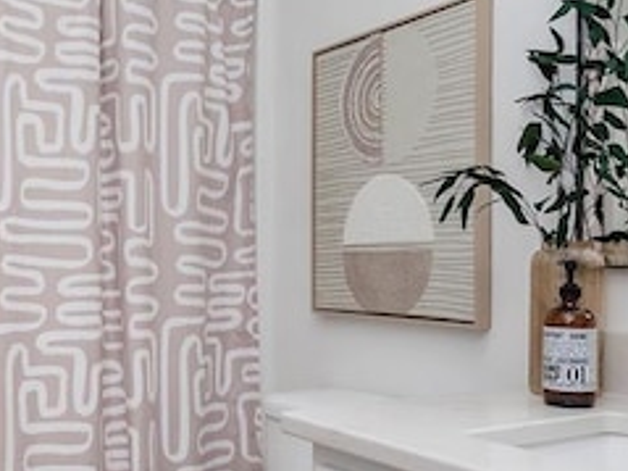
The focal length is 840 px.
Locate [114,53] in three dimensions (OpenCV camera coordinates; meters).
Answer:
(-0.47, -0.41, 1.95)

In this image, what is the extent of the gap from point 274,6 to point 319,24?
22 centimetres

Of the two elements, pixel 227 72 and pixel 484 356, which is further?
pixel 227 72

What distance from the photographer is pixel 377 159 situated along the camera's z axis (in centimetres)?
180

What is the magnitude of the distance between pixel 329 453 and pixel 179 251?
1038 millimetres

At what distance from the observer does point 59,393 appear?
5.93ft

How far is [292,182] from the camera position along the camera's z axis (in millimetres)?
2095

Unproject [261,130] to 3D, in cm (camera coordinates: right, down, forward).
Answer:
(-14, -26, 218)

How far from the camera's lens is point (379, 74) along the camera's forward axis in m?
1.81

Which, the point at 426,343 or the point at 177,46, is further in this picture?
the point at 177,46

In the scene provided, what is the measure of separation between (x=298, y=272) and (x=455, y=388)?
1.91 ft

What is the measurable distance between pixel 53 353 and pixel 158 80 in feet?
2.29

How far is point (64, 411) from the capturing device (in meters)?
1.81

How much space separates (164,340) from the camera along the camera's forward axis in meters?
1.96

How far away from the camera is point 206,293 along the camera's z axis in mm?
2057

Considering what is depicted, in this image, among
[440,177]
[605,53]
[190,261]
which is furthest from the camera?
[190,261]

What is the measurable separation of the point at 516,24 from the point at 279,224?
0.81 meters

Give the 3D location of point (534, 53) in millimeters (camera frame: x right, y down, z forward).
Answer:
(341, -280, 1403)

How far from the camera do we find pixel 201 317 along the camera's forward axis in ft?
6.67

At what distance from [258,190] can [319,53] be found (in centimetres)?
38

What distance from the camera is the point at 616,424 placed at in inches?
46.6

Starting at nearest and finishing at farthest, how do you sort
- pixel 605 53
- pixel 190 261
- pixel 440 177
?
pixel 605 53 < pixel 440 177 < pixel 190 261

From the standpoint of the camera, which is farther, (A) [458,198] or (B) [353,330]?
(B) [353,330]
